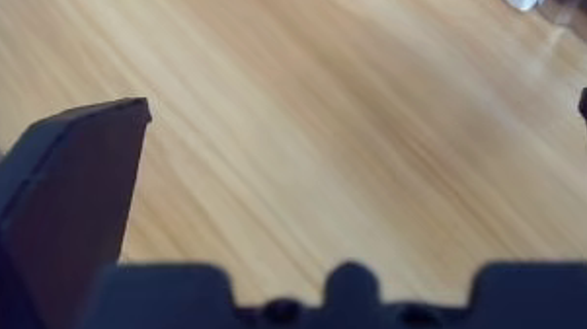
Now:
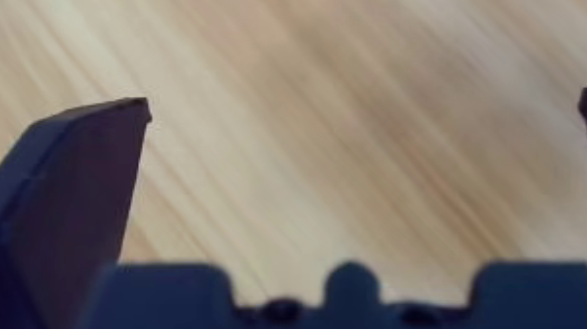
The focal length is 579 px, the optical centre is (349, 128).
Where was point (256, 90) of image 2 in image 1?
[274, 84]
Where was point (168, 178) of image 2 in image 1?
[209, 150]
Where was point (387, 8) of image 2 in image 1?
[366, 25]
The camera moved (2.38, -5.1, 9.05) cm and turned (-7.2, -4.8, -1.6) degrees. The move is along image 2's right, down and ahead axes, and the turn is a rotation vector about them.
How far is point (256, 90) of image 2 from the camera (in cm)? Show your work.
Same point in image 1: (274, 84)
Lens distortion: small
With the camera's turn undone = (274, 84) rotated by (7.2, 4.8, 1.6) degrees = (324, 9)
Parallax in y = 9 − 90 = -81 px
Pixels from centre = 9 − 128 = -119 px
Depth = (focal length × move down − pixels from centre × move ahead) / parallax = (579 × (-5.1) − (-119) × 9.05) / (-81) = (-2952.9 − (-1076.95)) / (-81) = -1875.95 / (-81) = 23.2 cm
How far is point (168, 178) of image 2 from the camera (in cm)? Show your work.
Same point in image 1: (209, 150)
Lens distortion: small
With the camera's turn undone = (209, 150) rotated by (7.2, 4.8, 1.6) degrees = (260, 74)
Parallax in y = 74 − 178 = -104 px
Pixels from centre = 74 − 128 = -54 px
Depth = (focal length × move down − pixels from centre × move ahead) / parallax = (579 × (-5.1) − (-54) × 9.05) / (-104) = (-2952.9 − (-488.7)) / (-104) = -2464.2 / (-104) = 23.7 cm
